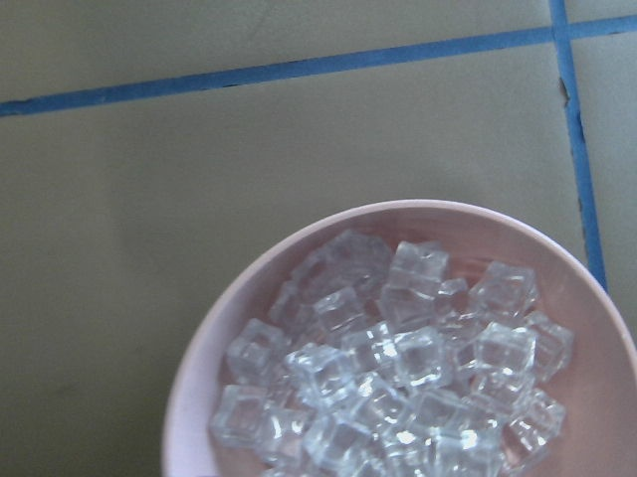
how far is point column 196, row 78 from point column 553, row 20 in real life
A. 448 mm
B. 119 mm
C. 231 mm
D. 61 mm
C
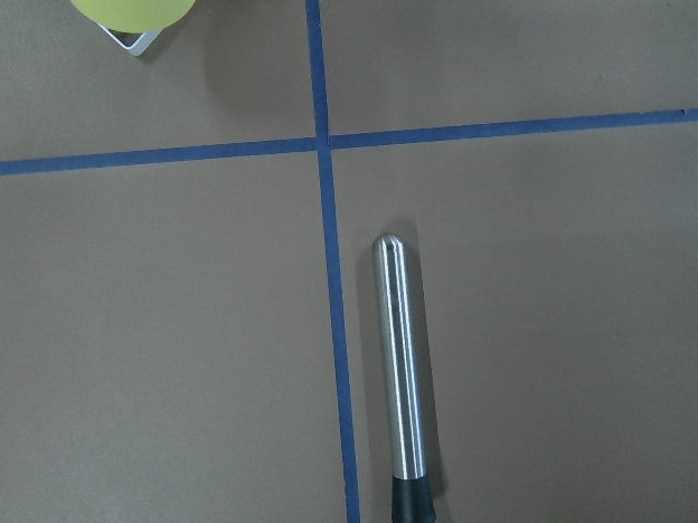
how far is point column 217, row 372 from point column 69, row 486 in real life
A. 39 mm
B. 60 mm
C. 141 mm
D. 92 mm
C
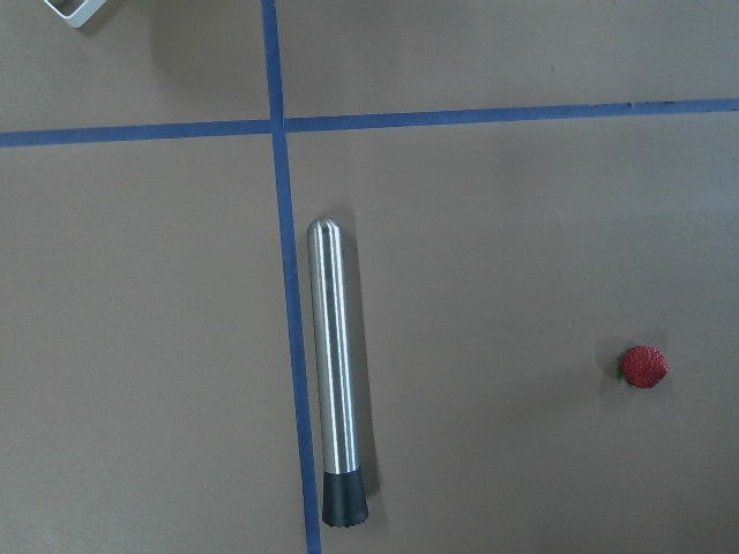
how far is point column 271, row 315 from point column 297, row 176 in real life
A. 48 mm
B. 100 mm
B
